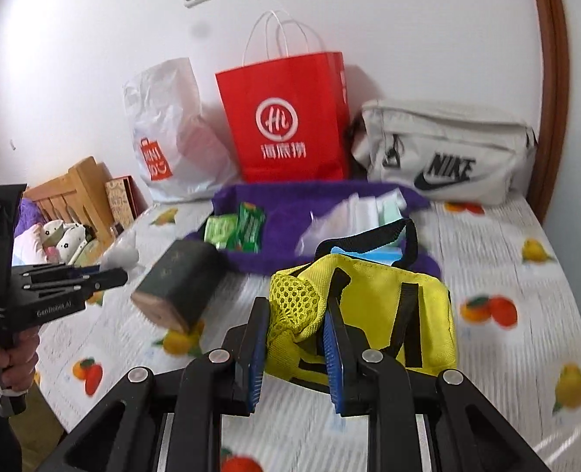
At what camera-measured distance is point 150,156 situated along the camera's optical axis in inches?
20.22

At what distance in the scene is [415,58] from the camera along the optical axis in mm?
419

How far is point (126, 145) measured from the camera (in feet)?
2.539

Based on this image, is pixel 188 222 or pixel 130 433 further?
pixel 188 222

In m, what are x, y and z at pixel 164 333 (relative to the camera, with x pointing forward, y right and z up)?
(0.320, -0.172, -0.132)

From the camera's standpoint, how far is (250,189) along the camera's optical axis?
535mm

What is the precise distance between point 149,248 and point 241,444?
413mm

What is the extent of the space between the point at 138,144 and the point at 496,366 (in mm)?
746

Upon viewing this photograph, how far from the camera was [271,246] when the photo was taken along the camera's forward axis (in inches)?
16.59

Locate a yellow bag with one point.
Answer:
[377,311]

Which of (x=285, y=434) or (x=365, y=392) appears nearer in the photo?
(x=365, y=392)

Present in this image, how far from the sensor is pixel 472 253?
33.5cm

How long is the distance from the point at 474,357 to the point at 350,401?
251 millimetres

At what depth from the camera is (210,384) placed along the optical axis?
0.212 ft

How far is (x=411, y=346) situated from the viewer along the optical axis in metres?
0.121

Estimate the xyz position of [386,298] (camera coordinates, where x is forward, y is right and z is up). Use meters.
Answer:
(0.135, 0.052, -0.033)

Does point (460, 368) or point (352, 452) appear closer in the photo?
point (352, 452)

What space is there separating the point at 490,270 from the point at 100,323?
60.4 cm
